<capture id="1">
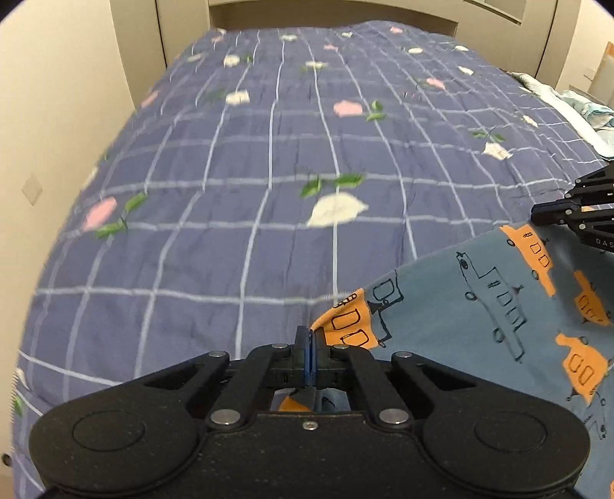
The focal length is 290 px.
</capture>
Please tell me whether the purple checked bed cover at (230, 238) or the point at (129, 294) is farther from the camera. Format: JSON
{"result": "purple checked bed cover at (230, 238)"}
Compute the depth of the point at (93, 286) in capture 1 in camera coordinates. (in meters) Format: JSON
{"result_m": 0.19}
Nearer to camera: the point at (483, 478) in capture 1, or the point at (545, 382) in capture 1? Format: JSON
{"result": "point at (483, 478) in capture 1"}
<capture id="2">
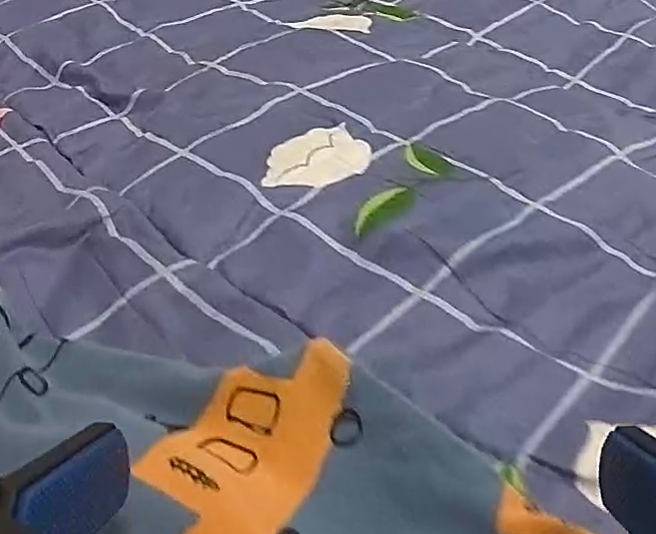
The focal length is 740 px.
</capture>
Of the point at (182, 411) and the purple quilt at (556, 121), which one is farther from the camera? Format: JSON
{"result": "purple quilt at (556, 121)"}
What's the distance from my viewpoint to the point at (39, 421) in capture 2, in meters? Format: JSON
{"result_m": 0.21}
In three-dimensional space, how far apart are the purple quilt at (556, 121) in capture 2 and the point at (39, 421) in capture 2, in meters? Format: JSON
{"result_m": 0.27}
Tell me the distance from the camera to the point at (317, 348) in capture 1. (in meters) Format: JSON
{"result_m": 0.12}
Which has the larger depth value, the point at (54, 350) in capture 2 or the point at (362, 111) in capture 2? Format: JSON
{"result": "point at (362, 111) in capture 2"}
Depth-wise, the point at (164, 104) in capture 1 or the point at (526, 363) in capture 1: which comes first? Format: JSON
{"result": "point at (526, 363) in capture 1"}
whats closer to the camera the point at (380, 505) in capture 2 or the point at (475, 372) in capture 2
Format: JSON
{"result": "point at (380, 505) in capture 2"}
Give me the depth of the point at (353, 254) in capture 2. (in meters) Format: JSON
{"result_m": 0.27}
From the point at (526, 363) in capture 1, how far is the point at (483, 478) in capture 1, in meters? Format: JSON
{"result_m": 0.20}
